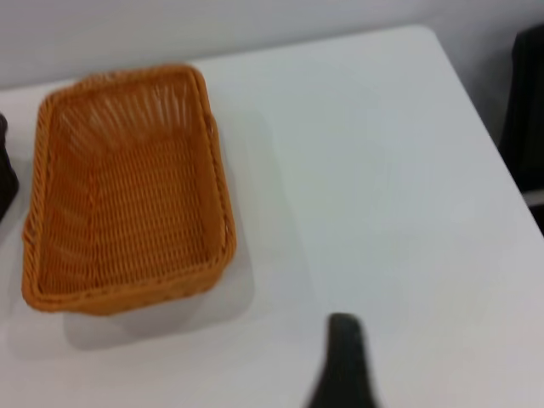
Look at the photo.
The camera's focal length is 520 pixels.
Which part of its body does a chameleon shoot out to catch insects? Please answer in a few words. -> Its long, sticky tongue
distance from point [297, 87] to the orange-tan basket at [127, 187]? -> 261 mm
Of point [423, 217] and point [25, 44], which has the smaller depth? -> Point [423, 217]
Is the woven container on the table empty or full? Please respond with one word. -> Empty
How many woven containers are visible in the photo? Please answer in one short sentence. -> There is one woven container.
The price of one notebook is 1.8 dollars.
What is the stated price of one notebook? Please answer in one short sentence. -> The price of one notebook is 1.8 dollars.
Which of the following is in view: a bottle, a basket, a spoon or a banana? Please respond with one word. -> Basket
